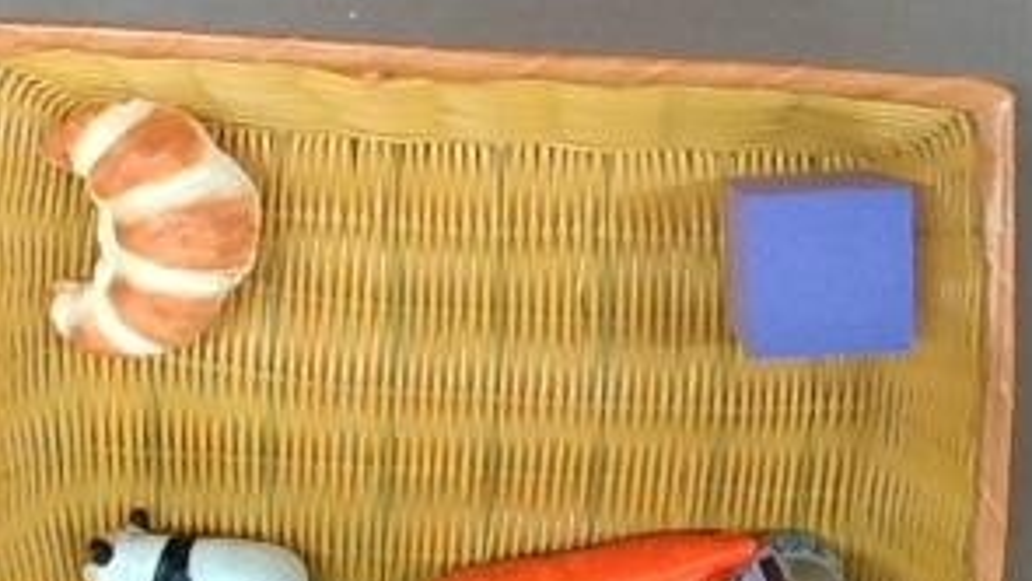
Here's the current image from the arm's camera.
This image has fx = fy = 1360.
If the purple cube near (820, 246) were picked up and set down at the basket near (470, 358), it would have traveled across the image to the left.
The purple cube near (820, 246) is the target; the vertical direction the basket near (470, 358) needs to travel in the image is up.
